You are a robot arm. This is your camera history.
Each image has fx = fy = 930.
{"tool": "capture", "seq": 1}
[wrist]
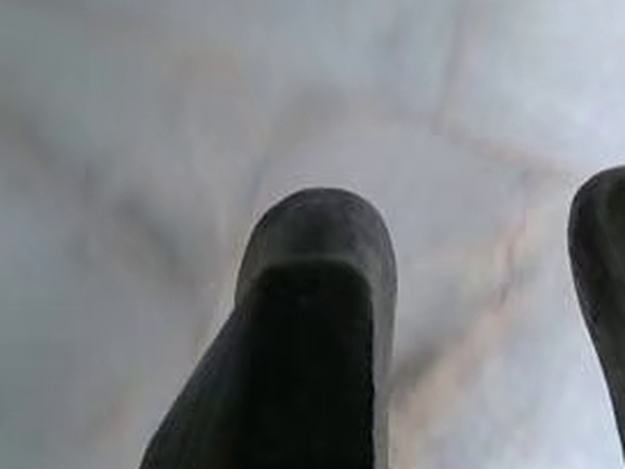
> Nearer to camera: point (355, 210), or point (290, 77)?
Point (355, 210) is closest.
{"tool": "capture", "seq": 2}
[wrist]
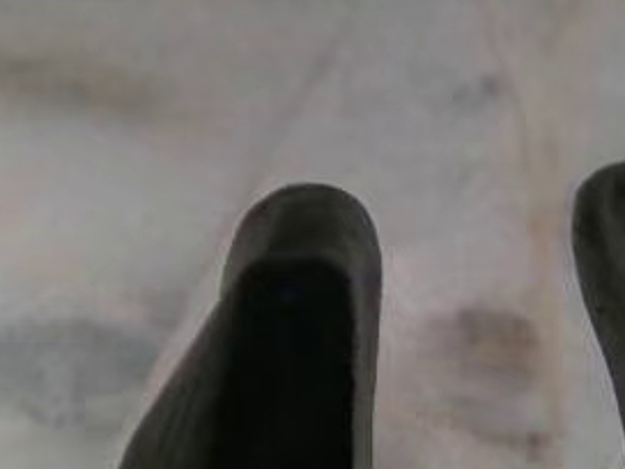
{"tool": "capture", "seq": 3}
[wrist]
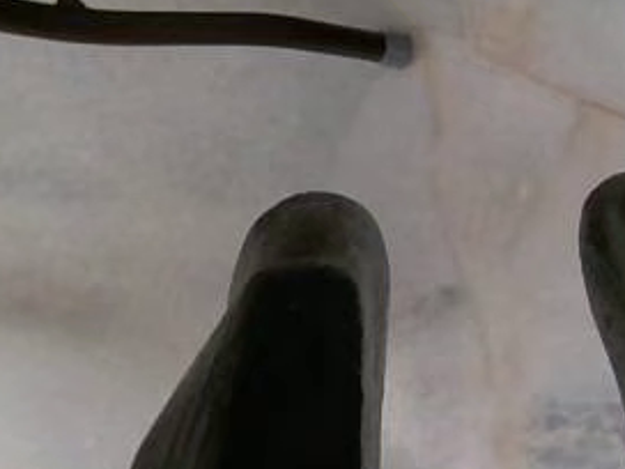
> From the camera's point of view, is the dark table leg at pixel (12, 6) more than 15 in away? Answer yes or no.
yes
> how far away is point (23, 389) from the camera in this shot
Roughly 27.2 in.
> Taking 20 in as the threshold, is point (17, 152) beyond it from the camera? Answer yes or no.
yes
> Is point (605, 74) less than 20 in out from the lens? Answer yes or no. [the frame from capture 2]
no
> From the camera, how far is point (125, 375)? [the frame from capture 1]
About 26.1 in.
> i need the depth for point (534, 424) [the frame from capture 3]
It's about 25.1 in away.
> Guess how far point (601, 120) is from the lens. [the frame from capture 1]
It's 26.2 in away.
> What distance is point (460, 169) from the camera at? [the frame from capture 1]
Close to 26.3 in.
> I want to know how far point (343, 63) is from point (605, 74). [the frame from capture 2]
7.7 in
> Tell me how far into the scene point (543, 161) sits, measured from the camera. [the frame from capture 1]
About 26.2 in from the camera.
